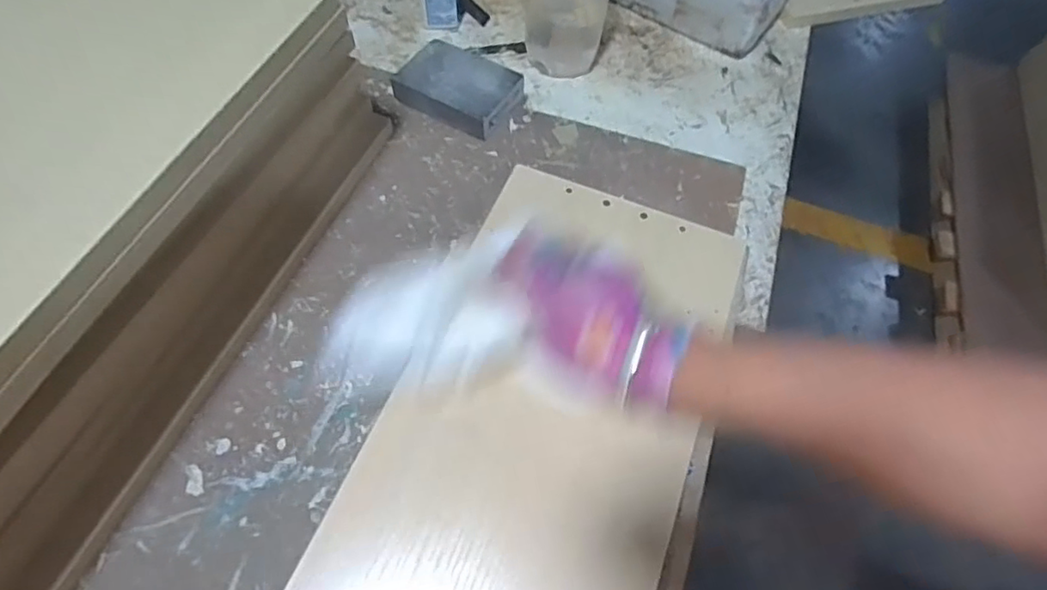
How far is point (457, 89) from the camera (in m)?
0.522
